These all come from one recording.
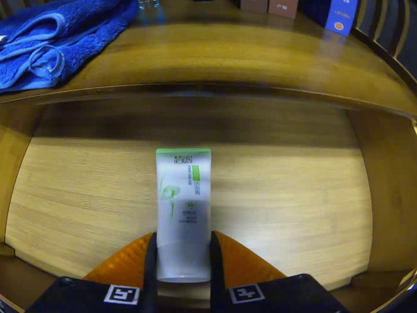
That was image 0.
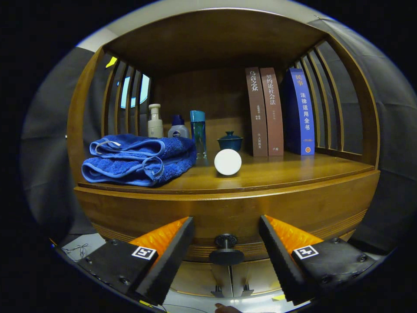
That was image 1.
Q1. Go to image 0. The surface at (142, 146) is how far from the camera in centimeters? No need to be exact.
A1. Around 23 cm

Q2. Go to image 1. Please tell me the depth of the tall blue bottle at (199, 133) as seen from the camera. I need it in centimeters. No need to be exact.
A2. Around 36 cm

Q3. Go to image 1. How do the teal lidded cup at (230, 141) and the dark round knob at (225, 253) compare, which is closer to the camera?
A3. The dark round knob

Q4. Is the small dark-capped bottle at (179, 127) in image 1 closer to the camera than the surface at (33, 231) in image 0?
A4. No

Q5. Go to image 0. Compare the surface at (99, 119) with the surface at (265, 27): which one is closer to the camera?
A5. The surface at (265, 27)

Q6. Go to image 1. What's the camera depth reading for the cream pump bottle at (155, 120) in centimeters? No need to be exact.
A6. Around 37 cm

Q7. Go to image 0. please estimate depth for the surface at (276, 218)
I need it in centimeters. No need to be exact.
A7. Around 19 cm

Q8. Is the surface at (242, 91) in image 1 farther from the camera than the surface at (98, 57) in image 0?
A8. Yes

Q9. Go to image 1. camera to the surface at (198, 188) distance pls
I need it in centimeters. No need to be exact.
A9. Around 15 cm

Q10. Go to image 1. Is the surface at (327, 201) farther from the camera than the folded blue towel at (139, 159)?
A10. No

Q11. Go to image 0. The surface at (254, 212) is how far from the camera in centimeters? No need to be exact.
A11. Around 19 cm

